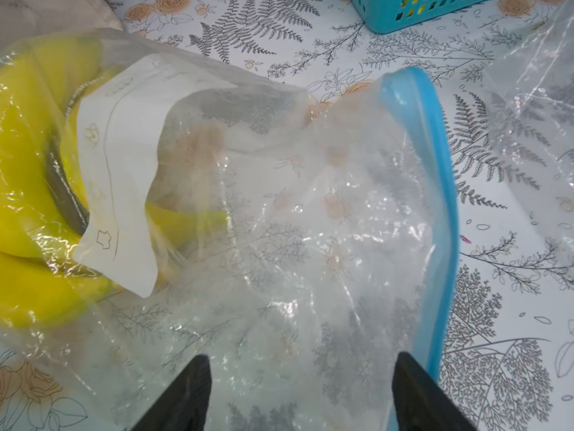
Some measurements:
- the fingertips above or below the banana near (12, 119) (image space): below
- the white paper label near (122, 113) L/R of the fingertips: left
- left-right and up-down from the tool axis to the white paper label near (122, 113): left: 8.8 centimeters / up: 6.2 centimeters
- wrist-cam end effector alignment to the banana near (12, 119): left: 15.4 centimeters / up: 5.7 centimeters
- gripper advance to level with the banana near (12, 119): 9.5 centimeters
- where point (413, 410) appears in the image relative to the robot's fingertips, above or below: below
